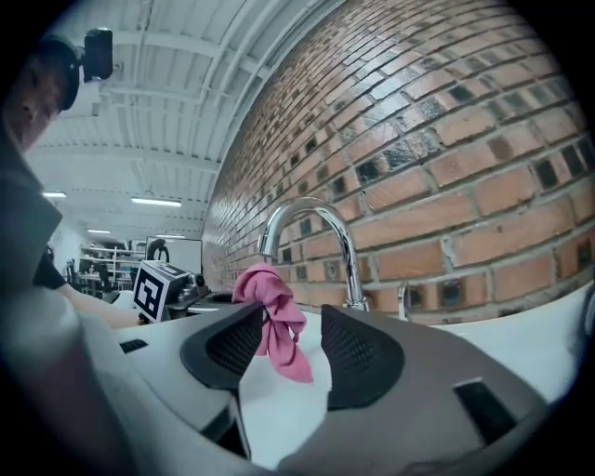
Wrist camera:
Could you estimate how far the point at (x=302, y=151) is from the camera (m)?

around 0.415 m

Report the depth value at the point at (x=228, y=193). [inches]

around 47.5 in

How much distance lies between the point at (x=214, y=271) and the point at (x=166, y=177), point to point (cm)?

around 248.4 cm

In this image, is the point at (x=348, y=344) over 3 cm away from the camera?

yes

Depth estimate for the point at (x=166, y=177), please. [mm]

around 2249 mm

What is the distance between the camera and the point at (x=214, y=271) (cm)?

around 158.3 cm

